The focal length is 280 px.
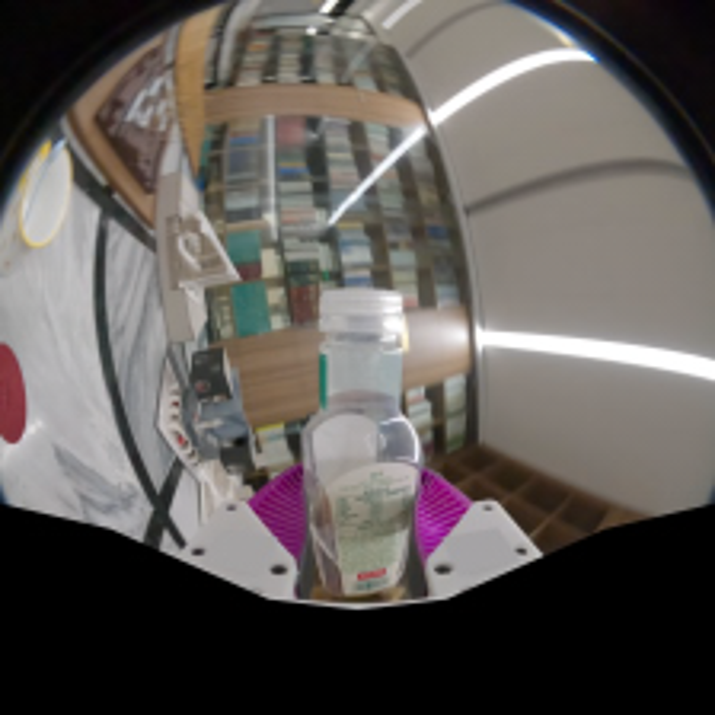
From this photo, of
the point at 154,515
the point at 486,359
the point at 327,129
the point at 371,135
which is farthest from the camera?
the point at 486,359

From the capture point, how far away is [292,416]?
232.8cm

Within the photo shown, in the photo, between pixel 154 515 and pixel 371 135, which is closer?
pixel 154 515

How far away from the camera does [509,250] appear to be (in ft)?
7.77

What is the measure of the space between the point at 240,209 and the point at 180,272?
1.73m

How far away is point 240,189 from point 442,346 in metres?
2.50

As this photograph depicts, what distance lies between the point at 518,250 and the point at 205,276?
2673 millimetres

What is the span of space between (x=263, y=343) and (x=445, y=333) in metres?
1.83

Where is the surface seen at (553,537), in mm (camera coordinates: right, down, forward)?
(1752, 1622, 1563)

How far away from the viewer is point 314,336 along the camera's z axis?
7.665ft

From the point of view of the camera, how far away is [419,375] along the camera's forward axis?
2.78m

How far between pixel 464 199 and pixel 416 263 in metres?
1.10

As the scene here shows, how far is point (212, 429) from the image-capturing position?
0.65 meters

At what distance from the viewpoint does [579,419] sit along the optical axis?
1933 millimetres

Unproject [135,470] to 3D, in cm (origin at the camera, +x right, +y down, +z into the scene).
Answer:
(-38.9, 20.0, 33.3)

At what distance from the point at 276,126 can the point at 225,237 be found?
132.6 cm

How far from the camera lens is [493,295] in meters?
2.73

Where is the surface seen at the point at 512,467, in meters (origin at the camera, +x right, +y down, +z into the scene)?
(1.741, 1.252, 2.614)

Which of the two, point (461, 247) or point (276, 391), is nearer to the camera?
point (276, 391)

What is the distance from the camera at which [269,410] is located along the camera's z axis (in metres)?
2.25

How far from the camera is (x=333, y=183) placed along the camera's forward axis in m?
2.24

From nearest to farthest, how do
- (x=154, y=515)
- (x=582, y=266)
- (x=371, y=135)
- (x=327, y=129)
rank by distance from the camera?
(x=154, y=515), (x=582, y=266), (x=327, y=129), (x=371, y=135)

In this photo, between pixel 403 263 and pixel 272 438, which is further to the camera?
pixel 403 263
